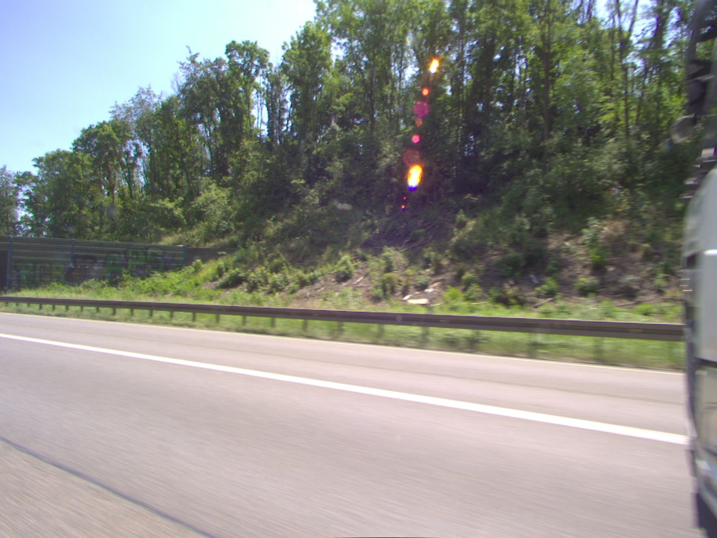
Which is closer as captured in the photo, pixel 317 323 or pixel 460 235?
pixel 317 323

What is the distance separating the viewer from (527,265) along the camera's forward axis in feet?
73.3

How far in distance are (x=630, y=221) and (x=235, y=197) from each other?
122 ft

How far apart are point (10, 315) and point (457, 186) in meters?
33.4

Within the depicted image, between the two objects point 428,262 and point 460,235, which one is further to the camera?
point 460,235

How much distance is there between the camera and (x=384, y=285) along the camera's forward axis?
23.3 m

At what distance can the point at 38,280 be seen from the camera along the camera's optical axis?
115 ft

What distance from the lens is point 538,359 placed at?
8695mm

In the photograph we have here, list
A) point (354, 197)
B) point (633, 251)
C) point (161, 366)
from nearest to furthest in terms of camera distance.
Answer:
point (161, 366) < point (633, 251) < point (354, 197)

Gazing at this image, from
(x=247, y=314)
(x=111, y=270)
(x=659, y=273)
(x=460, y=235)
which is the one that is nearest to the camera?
(x=247, y=314)

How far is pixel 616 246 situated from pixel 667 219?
4.40 meters

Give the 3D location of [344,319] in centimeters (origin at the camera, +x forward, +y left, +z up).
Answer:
(1201, 35, -133)

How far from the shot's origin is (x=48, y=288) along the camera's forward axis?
1237 inches

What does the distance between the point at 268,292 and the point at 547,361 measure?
2145 centimetres

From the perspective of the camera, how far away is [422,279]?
2301cm

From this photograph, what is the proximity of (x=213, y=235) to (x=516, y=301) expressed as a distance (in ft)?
99.7

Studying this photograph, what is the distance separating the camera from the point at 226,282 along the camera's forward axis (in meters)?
30.1

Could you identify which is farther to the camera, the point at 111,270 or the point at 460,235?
the point at 111,270

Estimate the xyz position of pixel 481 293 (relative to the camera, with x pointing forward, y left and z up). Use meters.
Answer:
(20.65, -5.87, -1.14)

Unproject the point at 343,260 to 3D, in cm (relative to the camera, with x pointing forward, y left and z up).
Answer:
(2756, 86, 51)

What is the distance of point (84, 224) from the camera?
83.0 metres

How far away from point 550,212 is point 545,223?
2455 mm

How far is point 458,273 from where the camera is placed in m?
23.0
